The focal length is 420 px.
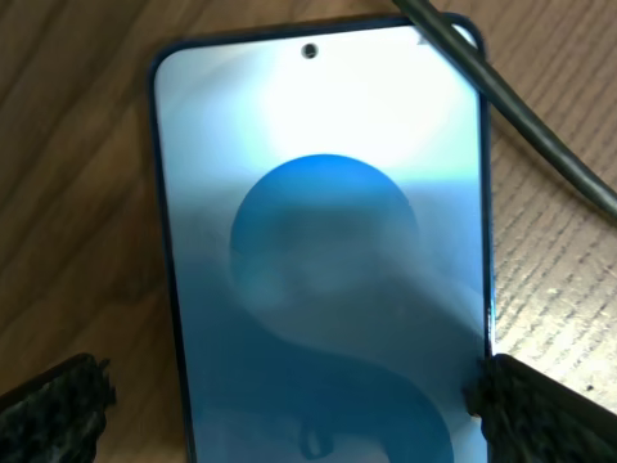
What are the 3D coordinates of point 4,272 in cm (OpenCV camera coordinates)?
(-8.2, 1.1, 10.8)

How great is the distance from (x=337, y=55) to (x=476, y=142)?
1.42 inches

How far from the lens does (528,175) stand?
0.335 feet

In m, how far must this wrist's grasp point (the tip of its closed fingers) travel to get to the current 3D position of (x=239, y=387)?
0.013

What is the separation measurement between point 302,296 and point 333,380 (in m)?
0.021

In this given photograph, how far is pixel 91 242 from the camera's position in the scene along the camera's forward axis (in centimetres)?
10.7

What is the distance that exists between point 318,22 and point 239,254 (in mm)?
58

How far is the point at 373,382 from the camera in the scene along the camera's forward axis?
0.099m

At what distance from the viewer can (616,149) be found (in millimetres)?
101

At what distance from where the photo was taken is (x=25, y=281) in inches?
4.27

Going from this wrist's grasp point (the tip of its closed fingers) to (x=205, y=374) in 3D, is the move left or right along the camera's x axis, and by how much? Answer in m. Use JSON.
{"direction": "left", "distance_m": 0.020}

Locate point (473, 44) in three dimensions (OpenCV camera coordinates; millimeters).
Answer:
(37, -42, 95)

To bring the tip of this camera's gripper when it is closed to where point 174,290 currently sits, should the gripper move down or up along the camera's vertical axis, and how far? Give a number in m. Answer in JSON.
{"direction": "up", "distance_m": 0.020}

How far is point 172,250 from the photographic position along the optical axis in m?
0.097

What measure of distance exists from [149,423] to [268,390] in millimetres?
38

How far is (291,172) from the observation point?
9.4 cm

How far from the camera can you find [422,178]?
0.094m

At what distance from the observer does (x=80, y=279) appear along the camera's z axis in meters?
0.108

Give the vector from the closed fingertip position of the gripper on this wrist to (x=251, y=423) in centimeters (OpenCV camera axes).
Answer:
(-0.8, 1.3, 0.6)

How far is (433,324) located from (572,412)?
3.2 centimetres

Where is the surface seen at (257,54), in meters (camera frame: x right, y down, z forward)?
(-0.011, -0.039, 0.092)

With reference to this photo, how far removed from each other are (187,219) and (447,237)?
2.35 inches
